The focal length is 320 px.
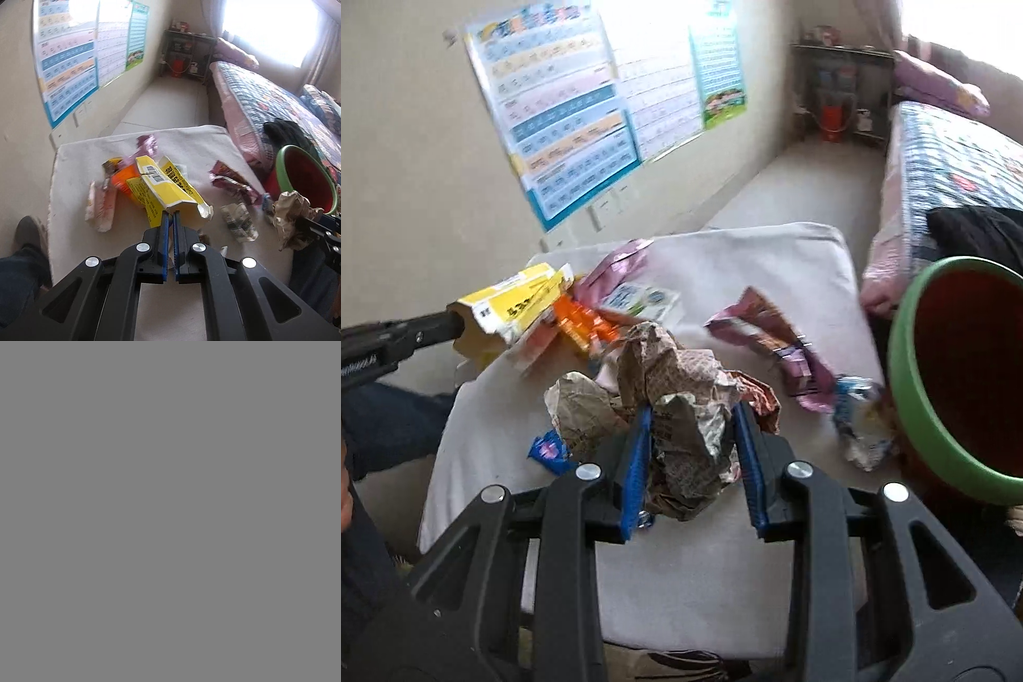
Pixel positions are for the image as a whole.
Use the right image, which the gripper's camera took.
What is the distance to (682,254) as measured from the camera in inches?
18.63

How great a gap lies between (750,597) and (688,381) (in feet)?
0.719

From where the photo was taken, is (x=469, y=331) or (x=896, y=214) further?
(x=896, y=214)

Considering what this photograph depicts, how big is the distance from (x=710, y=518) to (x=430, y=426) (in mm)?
449

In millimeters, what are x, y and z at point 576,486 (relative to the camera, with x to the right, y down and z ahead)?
(-27, 37, 73)

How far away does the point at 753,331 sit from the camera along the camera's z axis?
0.295m

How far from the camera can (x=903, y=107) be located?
96.6 cm

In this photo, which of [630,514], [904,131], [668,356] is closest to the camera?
[630,514]

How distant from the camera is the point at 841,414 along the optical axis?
256 millimetres

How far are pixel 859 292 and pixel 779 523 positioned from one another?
39.4cm

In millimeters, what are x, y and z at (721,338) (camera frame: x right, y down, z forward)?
(40, -3, 323)

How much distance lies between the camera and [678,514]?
0.115m

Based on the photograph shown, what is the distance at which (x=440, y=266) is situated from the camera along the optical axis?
0.540m

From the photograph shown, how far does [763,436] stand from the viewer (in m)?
0.096

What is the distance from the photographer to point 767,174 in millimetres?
1525

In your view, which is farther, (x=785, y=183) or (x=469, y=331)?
(x=785, y=183)
